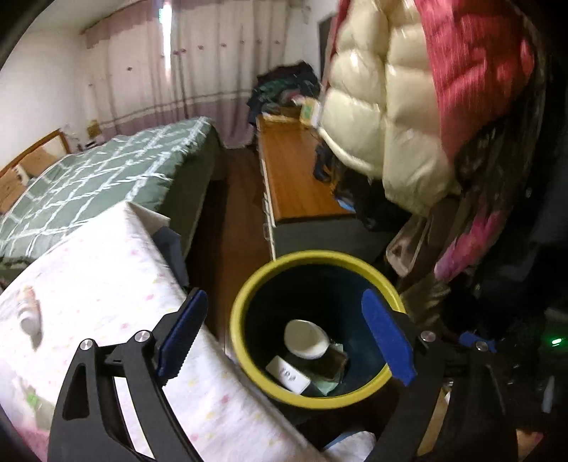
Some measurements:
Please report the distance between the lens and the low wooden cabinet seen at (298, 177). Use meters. Close to 0.818 meters.
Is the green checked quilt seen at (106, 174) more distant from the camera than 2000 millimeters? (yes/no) No.
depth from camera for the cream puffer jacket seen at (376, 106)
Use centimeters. Roughly 27.2 centimeters from the viewpoint.
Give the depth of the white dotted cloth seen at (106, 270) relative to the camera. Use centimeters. 24.0 centimeters.
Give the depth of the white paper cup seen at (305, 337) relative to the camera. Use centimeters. About 34.9 centimeters.
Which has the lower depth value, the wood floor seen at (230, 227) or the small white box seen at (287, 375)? The small white box is the nearer one.
